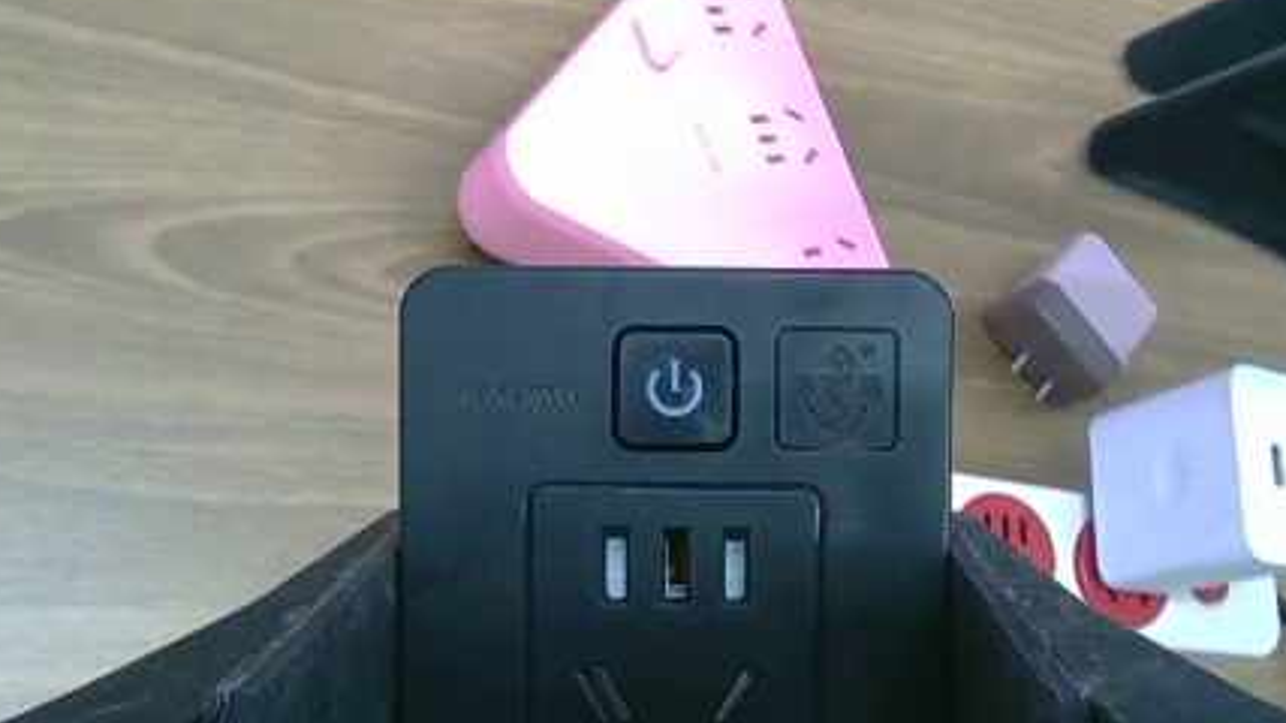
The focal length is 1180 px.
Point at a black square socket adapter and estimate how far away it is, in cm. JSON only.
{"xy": [679, 471], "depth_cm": 12.5}
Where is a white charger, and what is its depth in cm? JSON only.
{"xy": [1209, 486], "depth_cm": 31.5}
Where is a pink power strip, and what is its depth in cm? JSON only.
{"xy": [679, 146], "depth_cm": 31.7}
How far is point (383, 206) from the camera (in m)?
0.32
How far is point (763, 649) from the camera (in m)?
0.12
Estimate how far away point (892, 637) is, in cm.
12.5
